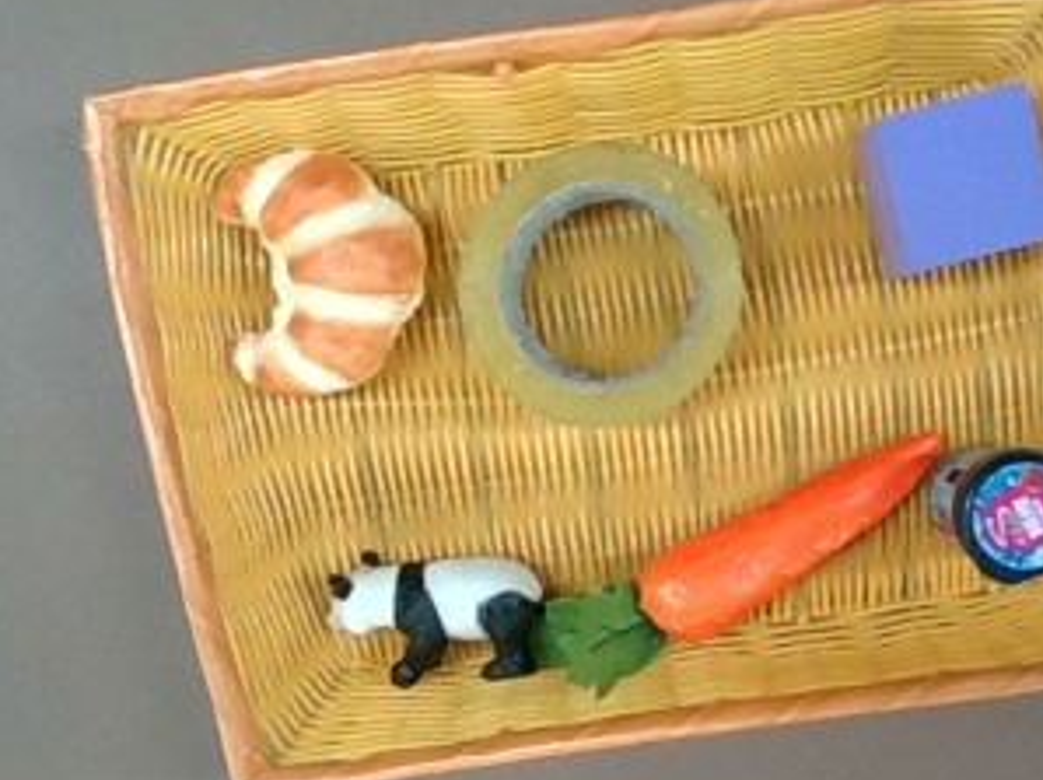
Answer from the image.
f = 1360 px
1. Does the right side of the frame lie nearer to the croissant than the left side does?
No.
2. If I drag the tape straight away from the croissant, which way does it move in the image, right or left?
Right.
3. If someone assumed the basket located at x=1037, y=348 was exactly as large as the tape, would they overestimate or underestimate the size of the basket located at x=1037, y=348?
Underestimate.
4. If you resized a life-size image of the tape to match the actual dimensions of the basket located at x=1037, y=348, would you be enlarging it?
Yes.
